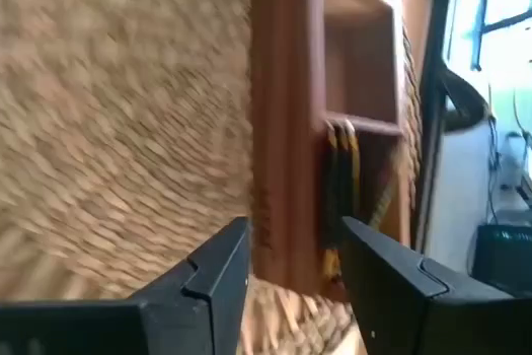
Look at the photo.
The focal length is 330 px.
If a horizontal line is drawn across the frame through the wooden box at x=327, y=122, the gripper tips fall below it.
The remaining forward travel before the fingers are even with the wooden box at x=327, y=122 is 6 cm.
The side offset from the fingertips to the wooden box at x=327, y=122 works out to 2 cm to the right.
